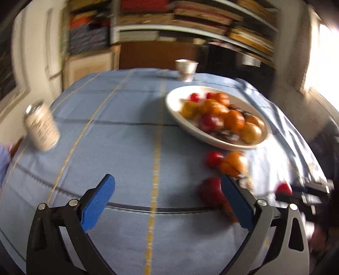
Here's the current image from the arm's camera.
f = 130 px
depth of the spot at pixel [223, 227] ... 12.6 cm.
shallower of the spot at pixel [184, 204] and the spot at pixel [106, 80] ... The spot at pixel [184, 204].
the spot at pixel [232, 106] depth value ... 30.1 cm.
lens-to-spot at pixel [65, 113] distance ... 26.1 cm.
